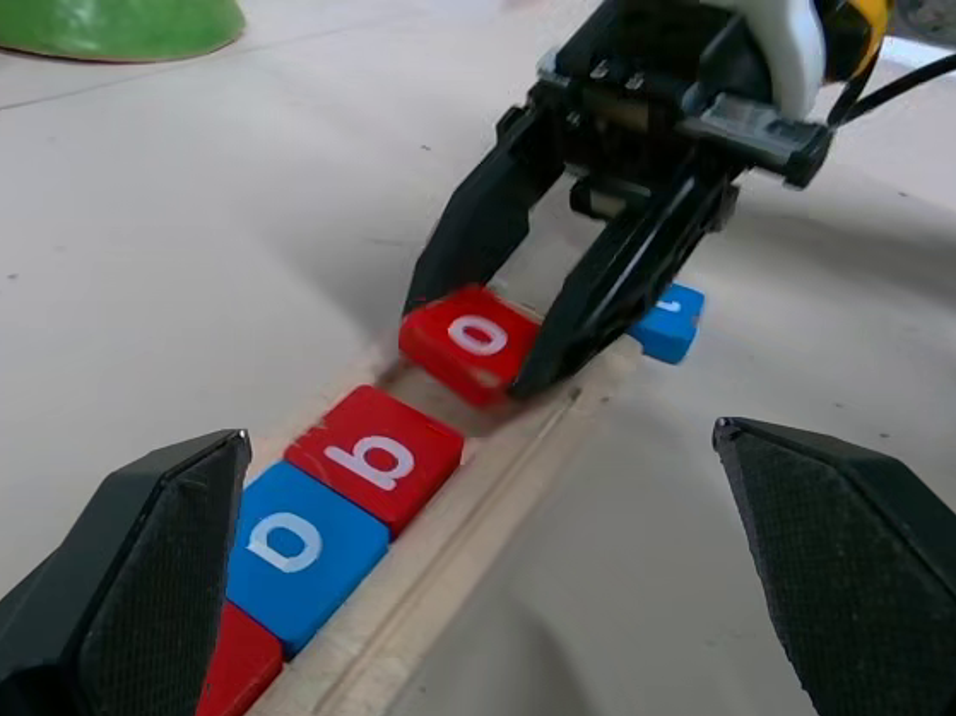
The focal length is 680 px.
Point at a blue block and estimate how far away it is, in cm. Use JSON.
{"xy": [306, 547], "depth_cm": 13.6}
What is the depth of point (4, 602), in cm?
6.1
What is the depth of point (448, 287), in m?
0.186
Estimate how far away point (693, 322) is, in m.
0.204
